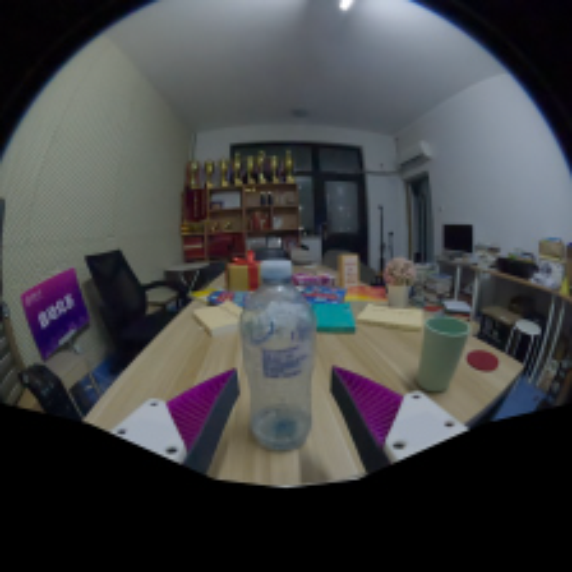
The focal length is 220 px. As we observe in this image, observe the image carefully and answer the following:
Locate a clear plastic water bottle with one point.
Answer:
(277, 366)

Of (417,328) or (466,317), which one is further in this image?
(466,317)

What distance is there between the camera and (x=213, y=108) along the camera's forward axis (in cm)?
235.9

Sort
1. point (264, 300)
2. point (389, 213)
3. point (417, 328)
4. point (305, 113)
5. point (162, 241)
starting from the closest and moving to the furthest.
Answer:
point (264, 300) → point (417, 328) → point (162, 241) → point (305, 113) → point (389, 213)

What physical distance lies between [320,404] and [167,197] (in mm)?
3138

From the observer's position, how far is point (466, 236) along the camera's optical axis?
205.4 cm

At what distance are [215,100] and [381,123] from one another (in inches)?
111.48

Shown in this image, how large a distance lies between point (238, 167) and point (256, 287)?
9.554 feet

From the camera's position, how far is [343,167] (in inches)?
138.70

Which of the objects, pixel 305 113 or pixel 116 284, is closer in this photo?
pixel 116 284

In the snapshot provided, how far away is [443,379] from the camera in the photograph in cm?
25.9

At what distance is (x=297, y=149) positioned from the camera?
3.380 metres

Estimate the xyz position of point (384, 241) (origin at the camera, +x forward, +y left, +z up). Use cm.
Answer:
(383.3, -180.4, 80.9)

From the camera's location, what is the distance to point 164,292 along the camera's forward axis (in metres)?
2.514

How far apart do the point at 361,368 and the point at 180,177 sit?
3587 millimetres

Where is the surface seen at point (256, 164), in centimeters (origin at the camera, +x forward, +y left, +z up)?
(323.1, 50.0, 194.9)

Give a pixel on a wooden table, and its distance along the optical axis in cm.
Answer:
[180, 358], 41.5 cm

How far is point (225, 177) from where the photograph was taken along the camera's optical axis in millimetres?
3182

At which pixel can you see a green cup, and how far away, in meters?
(445, 351), 0.253 meters

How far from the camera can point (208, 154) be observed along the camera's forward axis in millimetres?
3202
